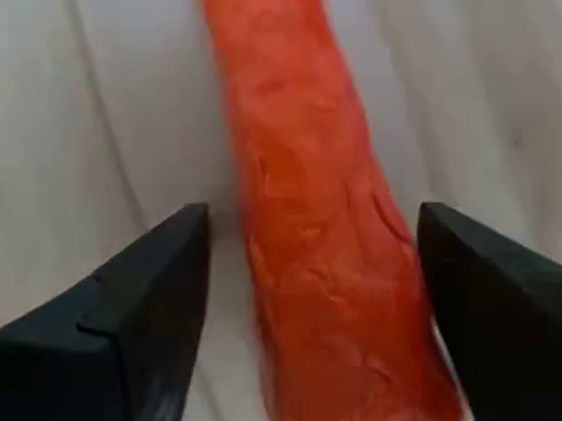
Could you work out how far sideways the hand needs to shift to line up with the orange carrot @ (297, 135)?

Left 0.6 cm.

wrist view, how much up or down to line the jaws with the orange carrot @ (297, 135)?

Up 2.5 cm.

